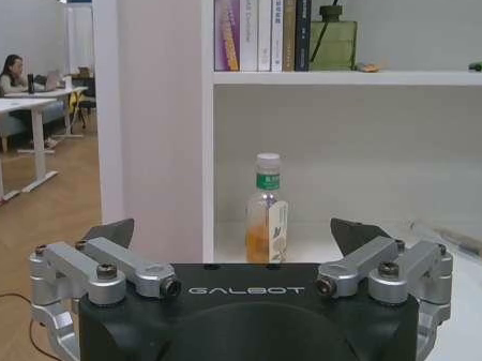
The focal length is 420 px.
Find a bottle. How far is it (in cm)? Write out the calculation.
Pixel: (266, 210)
Edge pixels: (246, 207), (287, 209)
Span in pixels = √((287 - 246)² + (209 - 207)²) = 41 px
Actual span ≈ 7.0 cm
Depth = focal length × actual span / span in pixels = 420 × 7.0 / 41 = 71.7 cm
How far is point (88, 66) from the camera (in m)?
5.537
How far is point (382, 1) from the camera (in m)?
0.871
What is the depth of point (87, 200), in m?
3.243
